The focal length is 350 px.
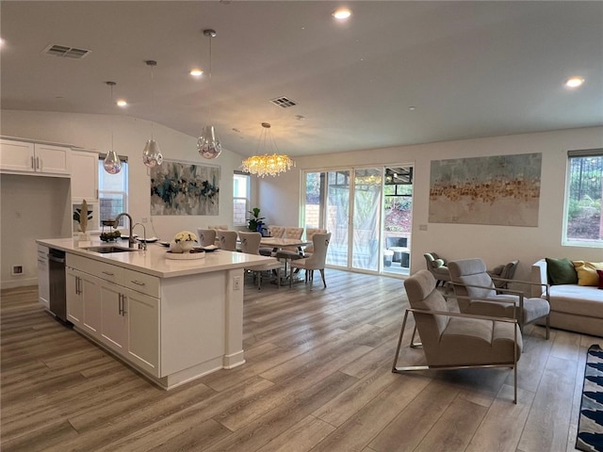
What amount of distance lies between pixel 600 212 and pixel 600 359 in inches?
107

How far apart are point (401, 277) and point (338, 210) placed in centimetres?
211

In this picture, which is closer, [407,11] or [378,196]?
[407,11]

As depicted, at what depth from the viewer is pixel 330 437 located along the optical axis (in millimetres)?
2176

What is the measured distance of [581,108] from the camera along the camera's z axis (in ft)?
15.1

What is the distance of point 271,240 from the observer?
659 centimetres

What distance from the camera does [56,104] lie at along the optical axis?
553 cm

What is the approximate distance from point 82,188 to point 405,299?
567 cm

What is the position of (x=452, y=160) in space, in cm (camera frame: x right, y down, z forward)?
(275, -119, 637)

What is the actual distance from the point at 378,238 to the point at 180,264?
17.6 feet

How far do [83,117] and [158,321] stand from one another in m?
5.35

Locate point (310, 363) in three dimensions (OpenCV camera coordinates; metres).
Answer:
(0.08, 1.26, 3.20)

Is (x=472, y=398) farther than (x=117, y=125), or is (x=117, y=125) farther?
(x=117, y=125)

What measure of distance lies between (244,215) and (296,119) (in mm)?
3921

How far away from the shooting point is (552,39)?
3.28 meters

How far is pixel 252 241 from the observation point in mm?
5836

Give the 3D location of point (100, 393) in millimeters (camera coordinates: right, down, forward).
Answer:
(-1503, 1250, 2615)

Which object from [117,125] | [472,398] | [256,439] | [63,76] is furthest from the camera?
[117,125]

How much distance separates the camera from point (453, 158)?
6359mm

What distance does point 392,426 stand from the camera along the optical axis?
230 cm

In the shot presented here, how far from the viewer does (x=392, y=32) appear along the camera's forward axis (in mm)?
3340

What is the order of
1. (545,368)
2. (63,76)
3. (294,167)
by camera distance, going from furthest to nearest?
(294,167) > (63,76) > (545,368)
